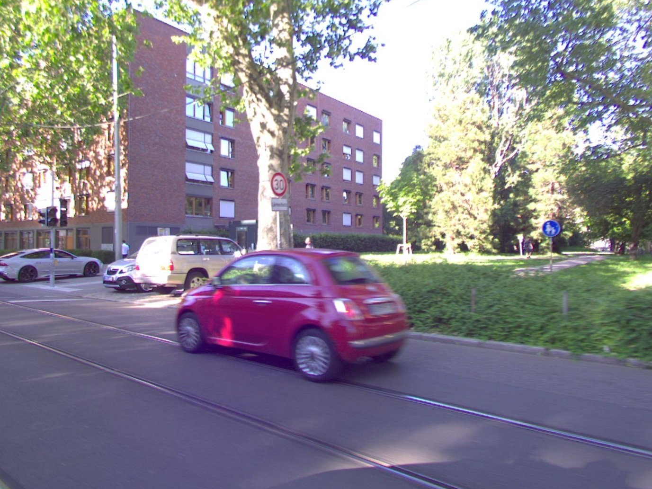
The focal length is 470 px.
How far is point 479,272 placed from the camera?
395 inches

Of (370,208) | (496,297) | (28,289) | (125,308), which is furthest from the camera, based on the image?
(370,208)

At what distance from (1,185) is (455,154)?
49684 millimetres

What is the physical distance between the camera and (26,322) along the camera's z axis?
9.11m

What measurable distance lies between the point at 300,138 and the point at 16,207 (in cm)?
4842

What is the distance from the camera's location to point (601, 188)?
3749cm

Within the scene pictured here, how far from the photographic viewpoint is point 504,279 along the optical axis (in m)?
10.1

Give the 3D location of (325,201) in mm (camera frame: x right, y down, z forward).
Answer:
(-61, -5358, 60820)

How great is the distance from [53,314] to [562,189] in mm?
46489

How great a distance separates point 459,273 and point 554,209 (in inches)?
1586

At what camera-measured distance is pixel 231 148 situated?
4762 cm

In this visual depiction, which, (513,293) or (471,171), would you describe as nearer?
(513,293)

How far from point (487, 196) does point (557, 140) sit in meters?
10.8

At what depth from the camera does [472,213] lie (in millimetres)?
42232

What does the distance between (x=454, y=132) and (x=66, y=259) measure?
1230 inches

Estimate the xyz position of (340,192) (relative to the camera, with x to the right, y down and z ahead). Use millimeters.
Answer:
(1893, -6774, 63673)

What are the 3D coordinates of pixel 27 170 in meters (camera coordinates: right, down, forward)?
(-31.60, -7.61, 48.37)

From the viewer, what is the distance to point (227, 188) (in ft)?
154

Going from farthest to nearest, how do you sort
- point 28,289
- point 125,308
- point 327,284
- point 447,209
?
point 447,209 > point 28,289 > point 125,308 > point 327,284

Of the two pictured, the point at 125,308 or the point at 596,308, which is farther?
the point at 125,308

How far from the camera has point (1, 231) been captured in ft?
171

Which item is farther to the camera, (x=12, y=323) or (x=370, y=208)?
(x=370, y=208)

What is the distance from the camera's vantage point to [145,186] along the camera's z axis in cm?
3911
